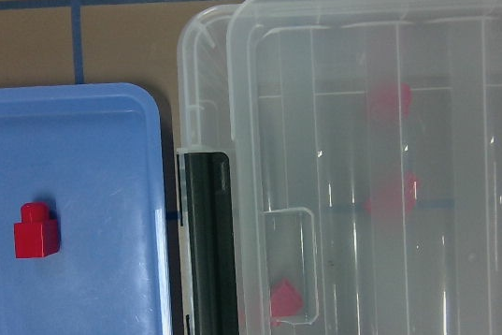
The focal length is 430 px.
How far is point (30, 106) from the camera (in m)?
0.454
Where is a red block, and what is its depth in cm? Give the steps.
Location: (36, 232)
Opposite edges: (36, 202), (36, 256)
Span in the image = 256 - 202 = 54 px
True span ≈ 5.8 cm
Distance = focal length · true span / span in the image = 430 · 5.8 / 54 = 46.2 cm
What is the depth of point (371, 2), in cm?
27.8
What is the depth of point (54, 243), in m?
0.472
